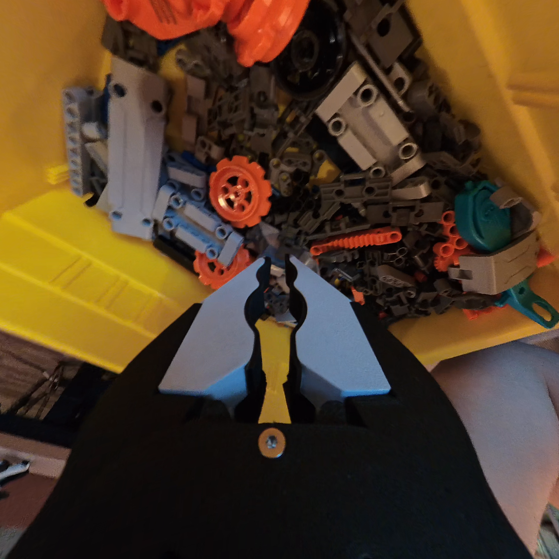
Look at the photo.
I'd like the distance from the camera to the spot at <404, 213>. In centimeters, please.
I'd estimate 13.5 cm.
closer one? the spot at <506, 123> / the spot at <429, 304>
The spot at <506, 123> is closer to the camera.
What's the distance between the spot at <404, 213> and the spot at <429, 304>? In centimeters, please.
Straight line: 8.1 cm.
Compute the depth of the spot at <90, 323> in camera coordinates. In centimeters, please.
Depth: 13.3 cm.
camera to the spot at <97, 273> distance pls
In centimeters, please.
Approximately 14.7 cm.
Tell me how far into the scene the spot at <112, 263> sits, measured from the camera. In centimeters, please.
Maybe 15.4 cm.
